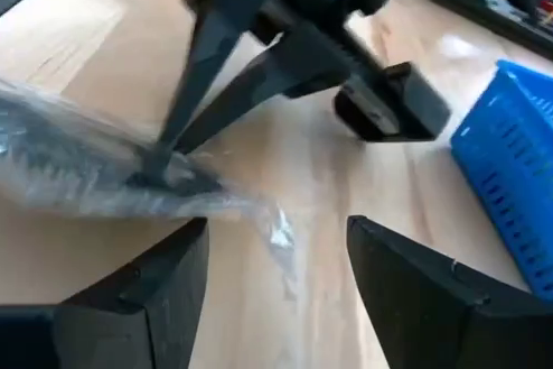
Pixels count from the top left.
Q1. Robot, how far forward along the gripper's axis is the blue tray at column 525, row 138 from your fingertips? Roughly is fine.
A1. 3 inches.

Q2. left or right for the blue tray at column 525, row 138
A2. right

